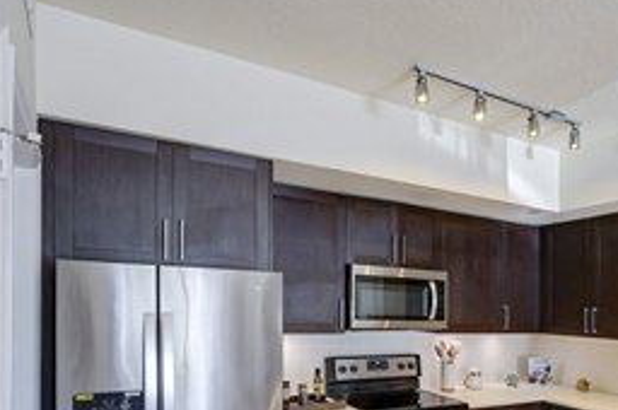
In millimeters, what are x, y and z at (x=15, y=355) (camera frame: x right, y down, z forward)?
(-1048, 596, 2206)

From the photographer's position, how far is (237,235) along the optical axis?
103 inches

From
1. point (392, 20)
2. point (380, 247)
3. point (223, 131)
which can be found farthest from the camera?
point (380, 247)

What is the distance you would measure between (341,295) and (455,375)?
1258 millimetres

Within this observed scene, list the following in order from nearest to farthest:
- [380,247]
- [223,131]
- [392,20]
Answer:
[392,20] < [223,131] < [380,247]

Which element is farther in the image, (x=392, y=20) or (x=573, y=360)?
(x=573, y=360)

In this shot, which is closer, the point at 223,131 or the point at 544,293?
the point at 223,131

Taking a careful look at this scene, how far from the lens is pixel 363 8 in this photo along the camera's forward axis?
2173 mm

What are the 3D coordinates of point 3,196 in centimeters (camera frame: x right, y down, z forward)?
(-61, 0, 131)

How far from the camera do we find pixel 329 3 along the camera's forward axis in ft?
7.13

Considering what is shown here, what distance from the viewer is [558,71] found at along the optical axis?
2.42 metres

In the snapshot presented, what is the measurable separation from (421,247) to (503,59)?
146cm

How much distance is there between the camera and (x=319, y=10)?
7.33 ft

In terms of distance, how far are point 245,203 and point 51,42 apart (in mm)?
929

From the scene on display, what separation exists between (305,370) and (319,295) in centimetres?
58

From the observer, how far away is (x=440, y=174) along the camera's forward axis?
3.08 meters

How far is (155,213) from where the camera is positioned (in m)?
2.52

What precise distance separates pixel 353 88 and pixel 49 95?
132 centimetres

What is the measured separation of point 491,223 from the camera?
12.3 feet

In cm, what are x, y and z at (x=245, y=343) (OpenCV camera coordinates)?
(-26, 64, 242)

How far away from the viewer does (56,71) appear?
2.48 meters

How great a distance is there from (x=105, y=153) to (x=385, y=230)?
1.63 metres
